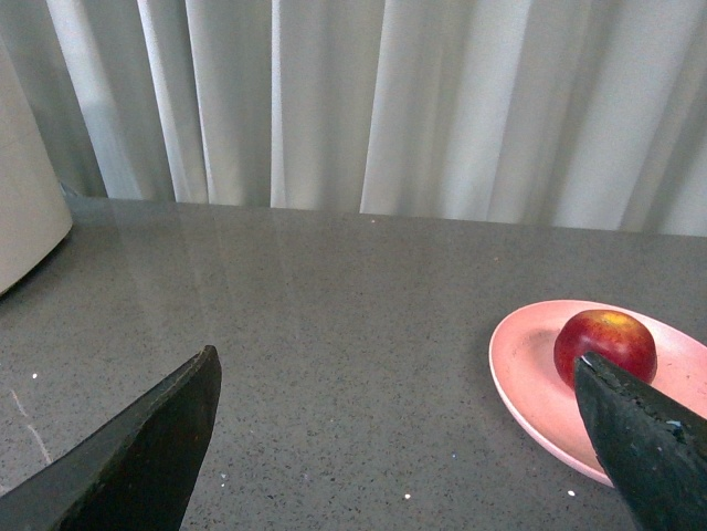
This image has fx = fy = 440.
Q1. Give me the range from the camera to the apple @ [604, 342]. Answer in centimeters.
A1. roughly 36.9 cm

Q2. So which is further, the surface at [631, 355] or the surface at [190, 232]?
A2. the surface at [190, 232]

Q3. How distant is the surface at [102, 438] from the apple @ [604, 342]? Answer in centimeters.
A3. roughly 39.2 cm

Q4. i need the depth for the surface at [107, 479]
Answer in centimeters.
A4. roughly 6.3 cm

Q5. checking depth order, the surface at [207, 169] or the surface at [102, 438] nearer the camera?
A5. the surface at [102, 438]

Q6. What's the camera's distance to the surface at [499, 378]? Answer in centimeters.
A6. roughly 39.6 cm

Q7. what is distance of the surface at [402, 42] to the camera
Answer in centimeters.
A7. roughly 58.9 cm

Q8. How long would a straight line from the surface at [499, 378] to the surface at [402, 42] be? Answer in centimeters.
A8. roughly 45.2 cm

